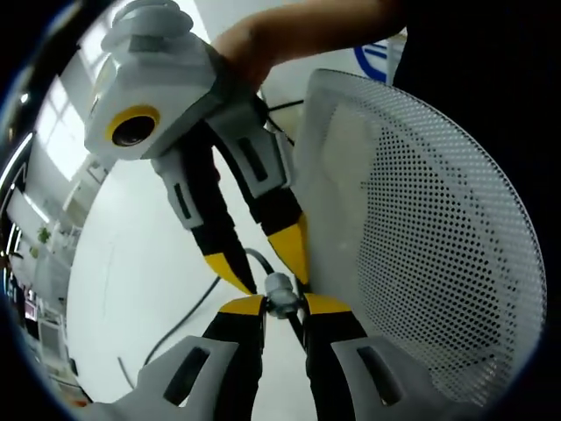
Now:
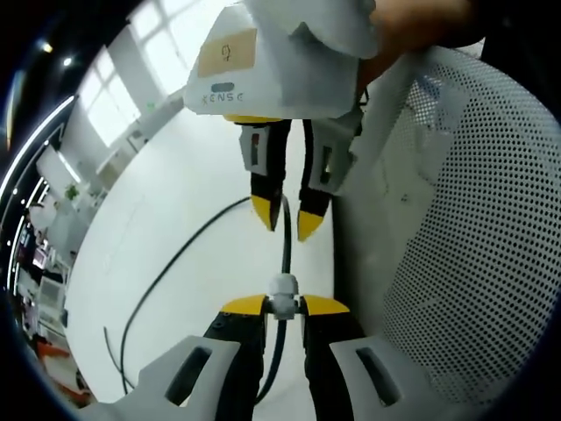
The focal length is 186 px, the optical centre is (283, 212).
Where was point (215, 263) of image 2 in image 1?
[198, 286]
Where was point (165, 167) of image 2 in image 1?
[130, 199]
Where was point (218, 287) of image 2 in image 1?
[206, 305]
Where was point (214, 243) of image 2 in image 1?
[193, 268]
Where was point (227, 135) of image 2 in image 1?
hidden
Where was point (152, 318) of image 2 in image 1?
[158, 345]
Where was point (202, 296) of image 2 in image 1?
[194, 315]
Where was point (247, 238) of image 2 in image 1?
hidden
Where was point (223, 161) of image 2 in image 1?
hidden
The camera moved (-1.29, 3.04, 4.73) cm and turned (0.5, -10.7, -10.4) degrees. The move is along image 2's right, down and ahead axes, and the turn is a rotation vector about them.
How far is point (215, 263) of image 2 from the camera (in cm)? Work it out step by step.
Match in image 1: (198, 286)
Lens distortion: too large to triangulate
Estimated depth ~ 26.0 cm
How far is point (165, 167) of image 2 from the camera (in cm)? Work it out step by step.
Match in image 1: (130, 199)
Lens distortion: too large to triangulate
Estimated depth ~ 54.7 cm
